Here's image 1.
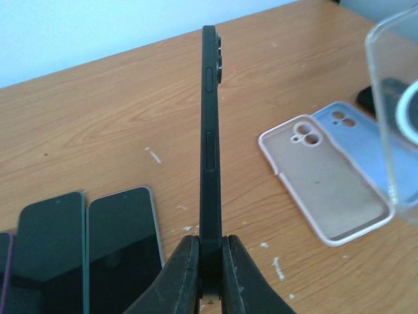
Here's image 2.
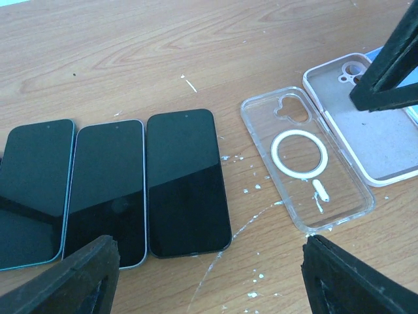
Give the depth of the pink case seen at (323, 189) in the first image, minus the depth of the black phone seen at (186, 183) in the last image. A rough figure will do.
0.04 m
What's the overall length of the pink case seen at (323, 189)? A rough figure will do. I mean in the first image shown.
Approx. 0.15 m
